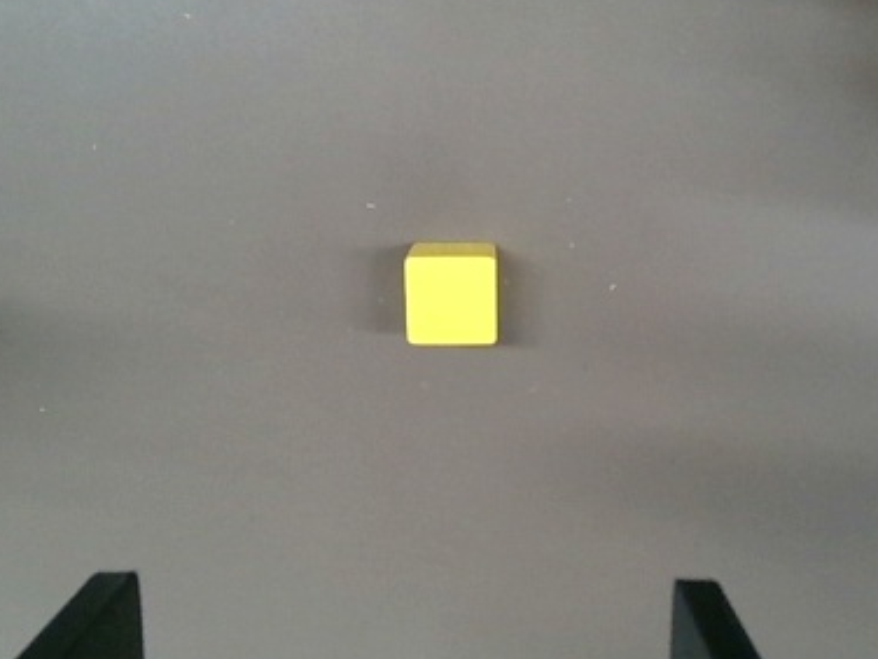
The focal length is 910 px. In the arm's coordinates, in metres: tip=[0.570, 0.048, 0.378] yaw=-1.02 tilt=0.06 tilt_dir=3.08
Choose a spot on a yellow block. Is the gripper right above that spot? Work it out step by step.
Yellow block: pixel (447, 274)
Going straight down, the gripper lands at: (471, 281)
Gap right in the picture ≈ -0.013 m
Gap up in the picture ≈ 0.003 m
Picture right, in the arm's axes = (cos(yaw), sin(yaw)) = (cos(-1.02), sin(-1.02)) = (0.523, -0.852)
Picture up, in the arm's axes = (-sin(yaw), cos(yaw)) = (0.852, 0.523)
Move = gap right × picture right + gap up × picture up = -0.013 × (0.523, -0.852) + 0.003 × (0.852, 0.523) = (-0.004, 0.013) m
New position = tip + move = (0.570, 0.048) + (-0.004, 0.013) = (0.566, 0.061) m
Length of the move = √((-0.004)² + 0.013²) = 0.014 m
Lined up (within 0.02 m)? 0.014 < 0.02, so yes
